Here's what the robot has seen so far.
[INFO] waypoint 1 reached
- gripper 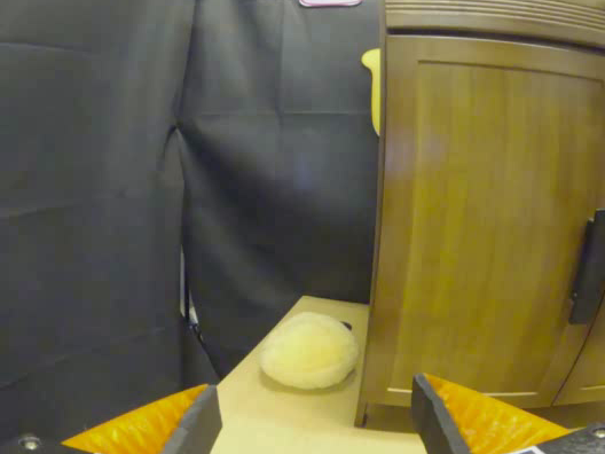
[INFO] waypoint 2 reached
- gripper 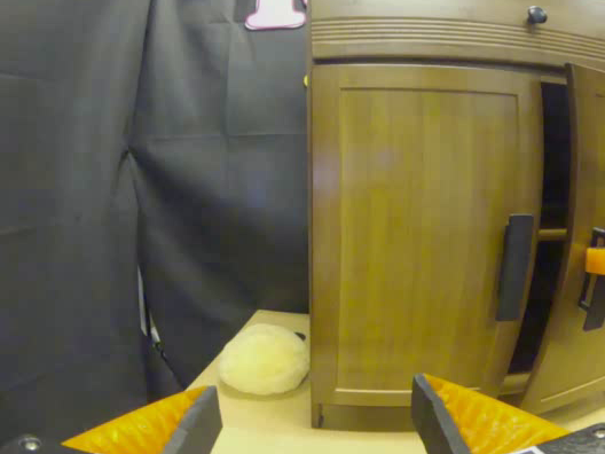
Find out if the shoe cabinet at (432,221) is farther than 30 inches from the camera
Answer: No
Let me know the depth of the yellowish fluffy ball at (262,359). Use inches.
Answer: 26.1
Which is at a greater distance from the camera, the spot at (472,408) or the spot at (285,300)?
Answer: spot at (285,300)
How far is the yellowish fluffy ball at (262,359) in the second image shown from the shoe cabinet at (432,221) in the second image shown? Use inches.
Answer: 17.5
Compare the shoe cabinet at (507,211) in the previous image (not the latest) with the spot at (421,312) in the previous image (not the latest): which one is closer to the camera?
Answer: shoe cabinet at (507,211) in the previous image (not the latest)
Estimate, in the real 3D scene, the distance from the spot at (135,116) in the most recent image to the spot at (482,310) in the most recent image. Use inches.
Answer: 43.6
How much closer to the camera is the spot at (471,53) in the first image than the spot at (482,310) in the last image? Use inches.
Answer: 3.5
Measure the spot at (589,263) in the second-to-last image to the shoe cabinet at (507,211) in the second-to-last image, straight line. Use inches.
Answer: 5.6
